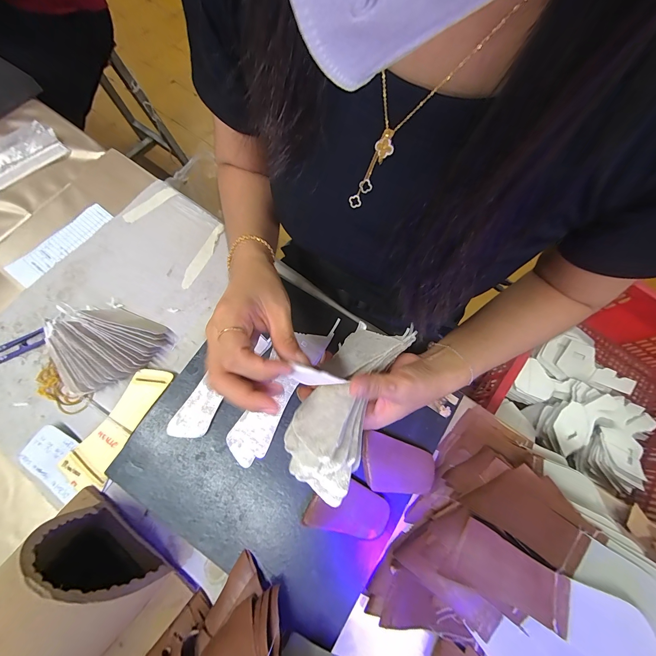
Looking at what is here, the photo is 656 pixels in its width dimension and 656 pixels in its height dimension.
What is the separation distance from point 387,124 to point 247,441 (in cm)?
32.6

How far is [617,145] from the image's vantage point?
0.499 ft

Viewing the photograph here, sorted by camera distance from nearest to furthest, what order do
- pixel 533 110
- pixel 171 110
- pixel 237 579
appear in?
pixel 533 110 → pixel 237 579 → pixel 171 110

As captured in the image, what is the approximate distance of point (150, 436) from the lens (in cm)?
33.8

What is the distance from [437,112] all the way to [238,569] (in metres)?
0.42

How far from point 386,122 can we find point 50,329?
0.41m

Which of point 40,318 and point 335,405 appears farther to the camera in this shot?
point 40,318

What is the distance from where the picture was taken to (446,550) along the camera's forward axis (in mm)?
302

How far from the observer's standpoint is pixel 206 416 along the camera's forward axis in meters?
0.34

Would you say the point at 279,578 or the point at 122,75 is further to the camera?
the point at 122,75

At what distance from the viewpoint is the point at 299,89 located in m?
0.19

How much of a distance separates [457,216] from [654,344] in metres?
0.93

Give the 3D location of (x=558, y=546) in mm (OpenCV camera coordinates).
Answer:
(206, 196, 264)

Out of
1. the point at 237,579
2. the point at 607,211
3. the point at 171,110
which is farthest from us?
the point at 171,110

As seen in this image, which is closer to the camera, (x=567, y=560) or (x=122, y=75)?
(x=567, y=560)

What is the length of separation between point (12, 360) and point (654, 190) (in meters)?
0.62

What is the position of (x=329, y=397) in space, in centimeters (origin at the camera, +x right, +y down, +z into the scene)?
(0.1, 5.7, 24.4)

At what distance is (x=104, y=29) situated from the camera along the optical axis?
823 millimetres

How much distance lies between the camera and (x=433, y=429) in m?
0.36

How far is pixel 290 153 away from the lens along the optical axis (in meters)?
0.22

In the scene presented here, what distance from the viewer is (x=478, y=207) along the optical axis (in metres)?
0.18

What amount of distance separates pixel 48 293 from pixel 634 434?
3.773 feet

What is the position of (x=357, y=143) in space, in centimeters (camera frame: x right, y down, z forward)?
(2.0, -12.6, 20.2)
